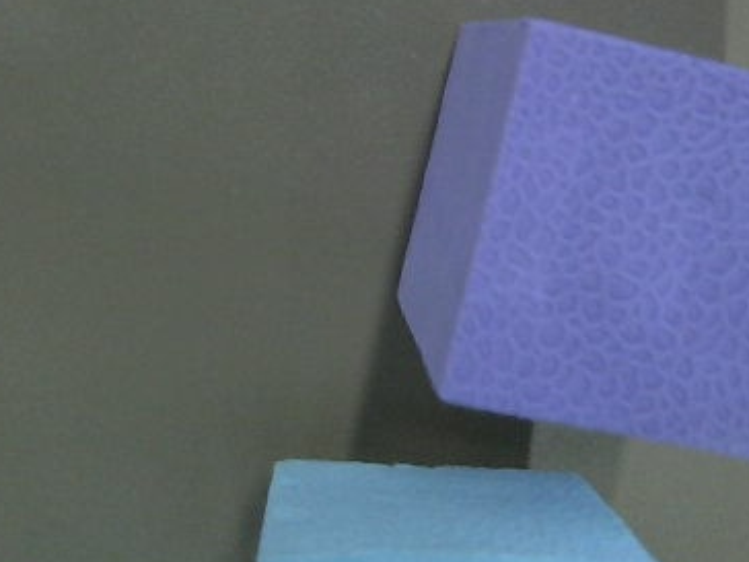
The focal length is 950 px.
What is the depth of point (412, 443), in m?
0.213
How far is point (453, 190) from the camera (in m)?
0.171
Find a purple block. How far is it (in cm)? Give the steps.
Pixel: (638, 227)
Edge pixels: (590, 427), (681, 53)
Span in pixels = √((681 - 590)² + (427 - 53)²) = 385 px
True span ≈ 6.0 cm
Distance from the camera = focal length · true span / span in pixels = 950 · 6.0 / 385 = 14.8 cm
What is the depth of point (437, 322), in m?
0.160
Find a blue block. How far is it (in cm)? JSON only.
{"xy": [381, 556], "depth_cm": 13.9}
